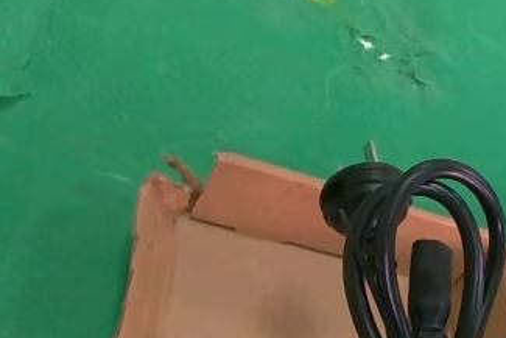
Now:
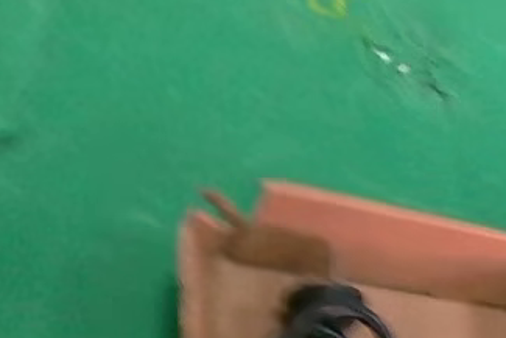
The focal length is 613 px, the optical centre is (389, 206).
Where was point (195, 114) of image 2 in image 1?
[176, 88]
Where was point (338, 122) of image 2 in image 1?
[312, 103]
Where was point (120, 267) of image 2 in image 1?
[92, 217]
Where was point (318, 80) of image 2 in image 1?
[298, 63]
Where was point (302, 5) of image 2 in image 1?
out of view
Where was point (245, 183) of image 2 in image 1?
[214, 152]
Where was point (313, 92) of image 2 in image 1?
[292, 74]
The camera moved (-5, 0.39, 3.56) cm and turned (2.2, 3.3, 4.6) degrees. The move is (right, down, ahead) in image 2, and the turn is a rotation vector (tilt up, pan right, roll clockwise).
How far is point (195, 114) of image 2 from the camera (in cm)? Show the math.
Match in image 1: (176, 88)
Lens distortion: small
Without the rotation = (176, 88) rotated by (-2.2, -3.3, -4.6) degrees = (129, 129)
Parallax in x = 129 − 195 = -66 px
Pixels from centre = 129 − 389 = -260 px
Depth = (focal length × move right − pixels from centre × move ahead) ÷ parallax = (613 × (-5) − (-260) × 3.56) ÷ (-66) = (-3065 − (-925.6)) ÷ (-66) = -2139.4 ÷ (-66) = 32.4 cm
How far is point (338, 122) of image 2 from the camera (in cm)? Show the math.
Match in image 1: (312, 103)
Lens distortion: small
Without the rotation = (312, 103) rotated by (-2.2, -3.3, -4.6) degrees = (269, 134)
Parallax in x = 269 − 338 = -69 px
Pixels from centre = 269 − 389 = -120 px
Depth = (focal length × move right − pixels from centre × move ahead) ÷ parallax = (613 × (-5) − (-120) × 3.56) ÷ (-69) = (-3065 − (-427.2)) ÷ (-69) = -2637.8 ÷ (-69) = 38.2 cm
